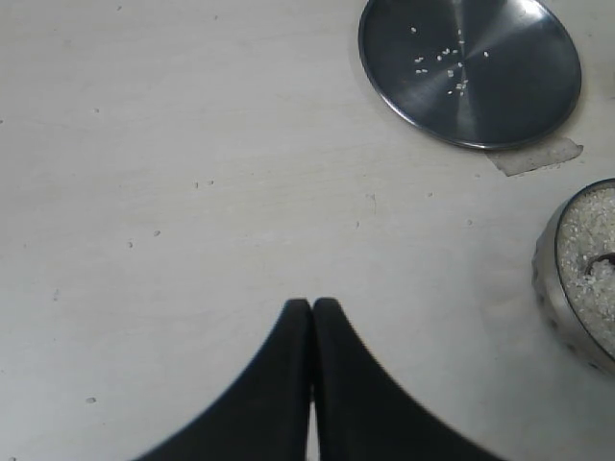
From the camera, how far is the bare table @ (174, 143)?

Estimated at 36.6 cm.

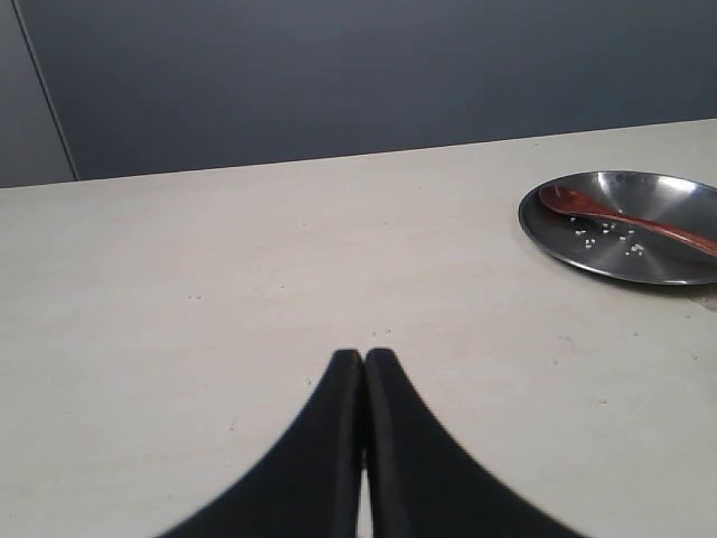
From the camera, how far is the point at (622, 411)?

Estimated at 33.6 cm.

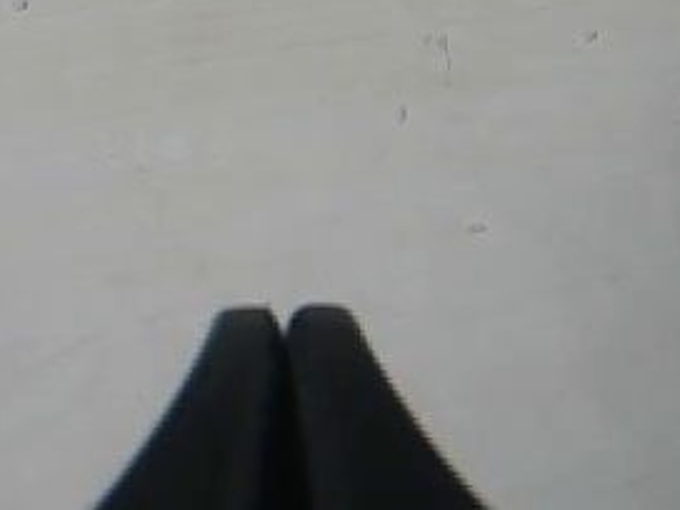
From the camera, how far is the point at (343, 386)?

Estimated at 10.1 cm.

